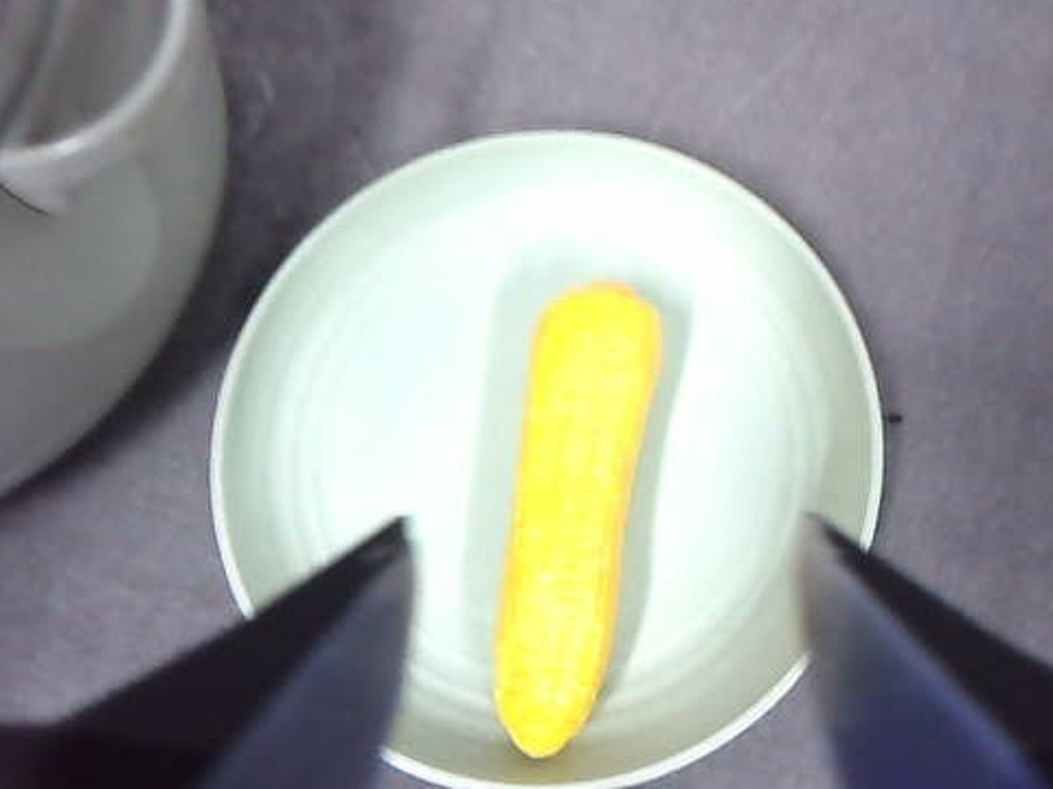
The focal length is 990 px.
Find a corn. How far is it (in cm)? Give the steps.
Pixel: (595, 364)
Edges: (546, 754), (605, 284)
Size in the image = sqrt((605 - 546)**2 + (754 - 284)**2) = 474 px
Actual size ~ 13.4 cm
Depth = focal length * actual size / size in the image = 990 * 13.4 / 474 = 28.0 cm
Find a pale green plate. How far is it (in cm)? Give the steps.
Pixel: (369, 406)
Edges: (326, 222), (781, 691)
Size in the image = sqrt((781 - 326)**2 + (691 - 222)**2) = 653 px
Actual size ~ 19.9 cm
Depth = focal length * actual size / size in the image = 990 * 19.9 / 653 = 30.2 cm
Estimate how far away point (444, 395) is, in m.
0.325
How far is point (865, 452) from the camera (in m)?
0.295
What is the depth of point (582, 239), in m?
0.335
